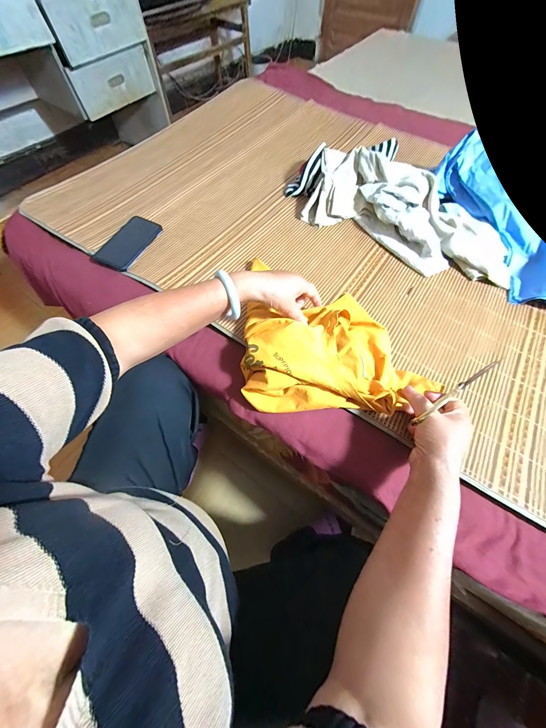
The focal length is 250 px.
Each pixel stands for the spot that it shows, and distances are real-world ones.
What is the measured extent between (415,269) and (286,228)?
32.0 cm

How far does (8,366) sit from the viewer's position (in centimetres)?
21.9

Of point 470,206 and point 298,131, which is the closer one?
point 470,206

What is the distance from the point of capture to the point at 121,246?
558 millimetres

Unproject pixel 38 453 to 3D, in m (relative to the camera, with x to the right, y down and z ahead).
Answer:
(-0.217, 0.083, 0.231)

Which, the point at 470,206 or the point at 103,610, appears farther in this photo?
the point at 470,206

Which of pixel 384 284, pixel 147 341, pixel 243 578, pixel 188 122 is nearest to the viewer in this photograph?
pixel 147 341

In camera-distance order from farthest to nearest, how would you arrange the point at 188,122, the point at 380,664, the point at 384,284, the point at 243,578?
the point at 188,122 > the point at 384,284 > the point at 243,578 > the point at 380,664

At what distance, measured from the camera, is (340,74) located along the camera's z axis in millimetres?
1217

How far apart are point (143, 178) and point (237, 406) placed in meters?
0.712

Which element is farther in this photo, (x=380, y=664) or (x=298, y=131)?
(x=298, y=131)

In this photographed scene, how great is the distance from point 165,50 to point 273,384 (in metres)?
2.202

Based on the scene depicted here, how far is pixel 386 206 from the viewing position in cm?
57.5

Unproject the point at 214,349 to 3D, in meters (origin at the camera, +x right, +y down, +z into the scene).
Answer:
(-0.109, -0.027, 0.469)

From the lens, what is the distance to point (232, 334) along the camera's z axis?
1.545 feet

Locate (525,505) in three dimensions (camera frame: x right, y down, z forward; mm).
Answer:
(353, 198, 348)

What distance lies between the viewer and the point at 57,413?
0.247 metres

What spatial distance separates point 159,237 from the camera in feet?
1.932

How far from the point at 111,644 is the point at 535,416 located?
24.15 inches

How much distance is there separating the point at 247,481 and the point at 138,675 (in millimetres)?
625

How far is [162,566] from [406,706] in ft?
0.740

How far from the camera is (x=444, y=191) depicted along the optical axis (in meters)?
0.665

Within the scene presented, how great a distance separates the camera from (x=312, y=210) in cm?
62.1
